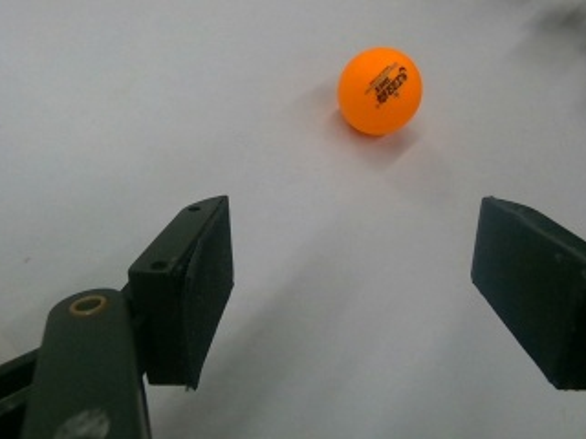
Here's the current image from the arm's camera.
The distance from the camera to the point at <374, 209> comes out to 17.6 centimetres.
The difference in camera distance, the point at <336, 260> minus the point at <445, 383>, is 2.1 centimetres.
Comparing how far the point at <8, 291> and the point at <75, 48> are from the camera, the farther is the point at <75, 48>.
In the depth comparison of the point at <308, 35> and the point at <499, 375>, the closer one is the point at <499, 375>.
The point at <336, 260> and the point at <374, 209> are 3.3 centimetres apart.
The point at <499, 375> and the point at <308, 35> sit about 20.8 centimetres from each other.
The straight-line distance between the point at <445, 383> and the point at <8, 291> is 15.2 centimetres.
